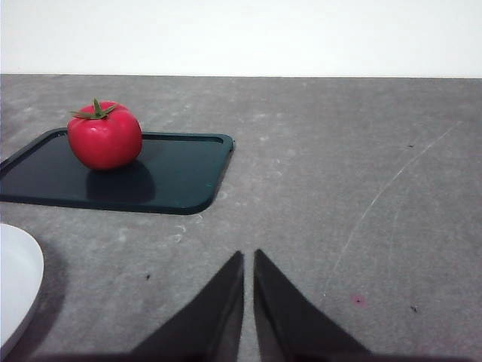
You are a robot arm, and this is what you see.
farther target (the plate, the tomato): The tomato
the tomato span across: 3.0 inches
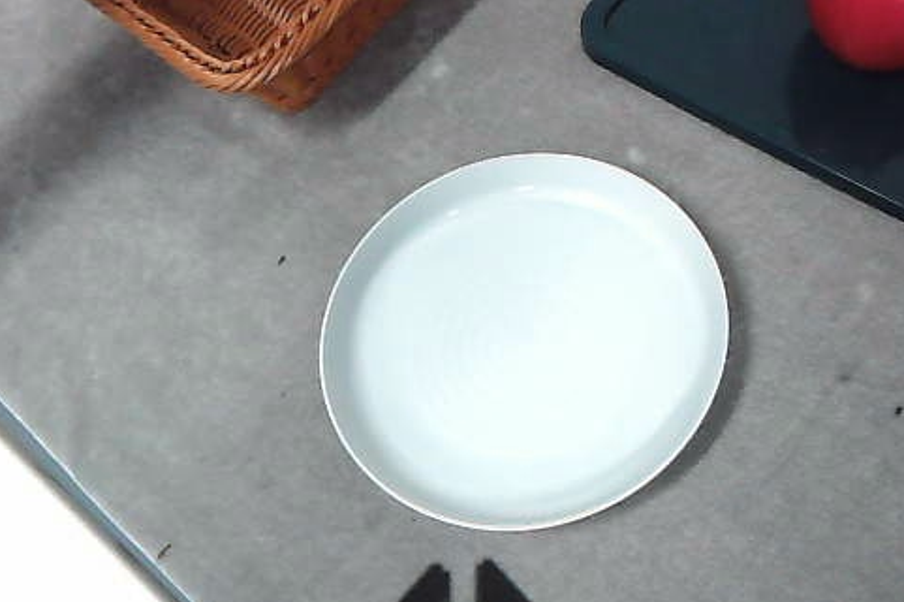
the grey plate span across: 7.3 inches
